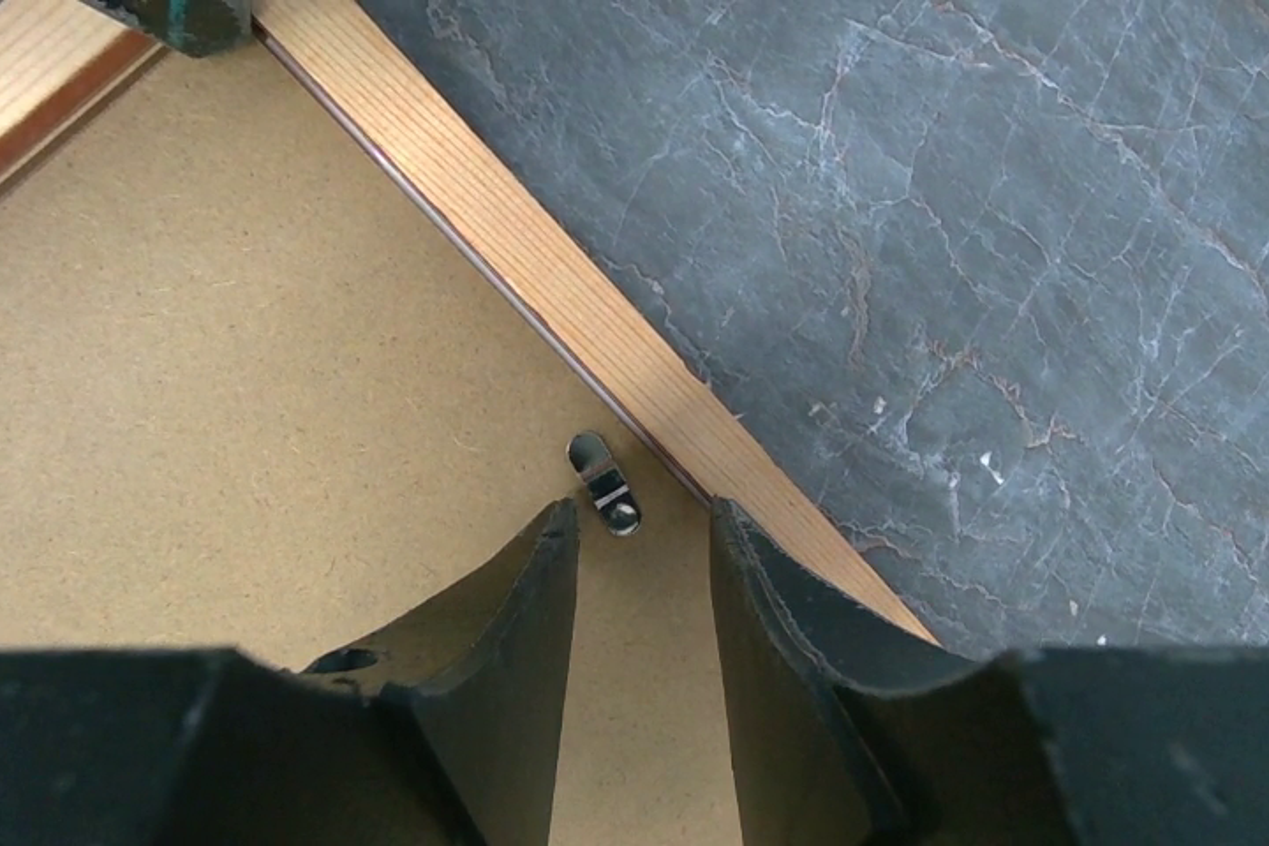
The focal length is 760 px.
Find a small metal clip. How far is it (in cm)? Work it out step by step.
Pixel: (593, 459)
Endpoints: (578, 436), (632, 533)
Apparent size = √((632 − 578)² + (533 − 436)²) = 111 px
True size ≈ 2.3 cm
Depth = focal length × true size ÷ apparent size = 760 × 2.3 ÷ 111 = 15.7 cm
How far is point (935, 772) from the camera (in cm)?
4.1
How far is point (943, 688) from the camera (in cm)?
4.0
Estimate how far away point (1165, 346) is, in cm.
19.0
